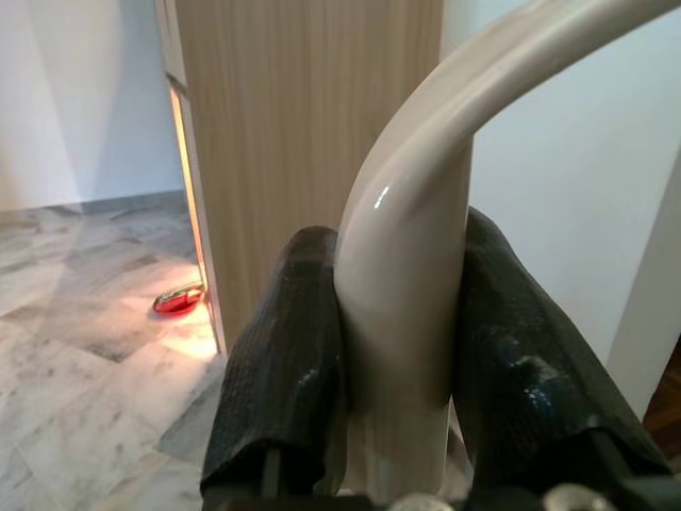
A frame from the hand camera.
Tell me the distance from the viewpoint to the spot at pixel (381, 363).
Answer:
67 mm
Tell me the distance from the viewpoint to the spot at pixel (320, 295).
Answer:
65 mm
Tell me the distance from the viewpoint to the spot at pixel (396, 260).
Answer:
59 mm
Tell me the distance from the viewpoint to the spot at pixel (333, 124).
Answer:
739 mm
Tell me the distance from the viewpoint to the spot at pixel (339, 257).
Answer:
65 mm
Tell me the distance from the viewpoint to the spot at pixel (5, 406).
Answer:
1073 mm
